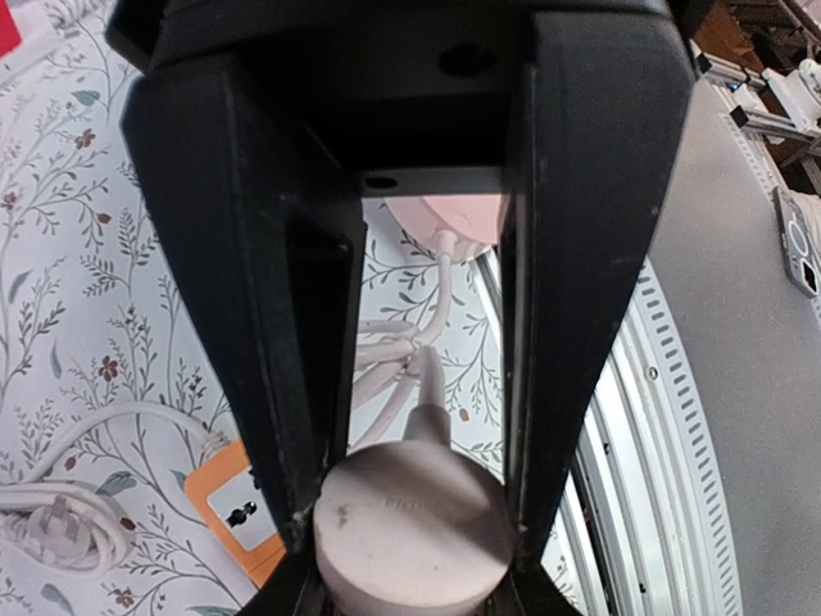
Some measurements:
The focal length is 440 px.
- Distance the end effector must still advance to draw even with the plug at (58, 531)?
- 2.4 centimeters.
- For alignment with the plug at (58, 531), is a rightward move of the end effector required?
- No.
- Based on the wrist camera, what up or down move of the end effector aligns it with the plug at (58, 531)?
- 8.0 centimeters down.
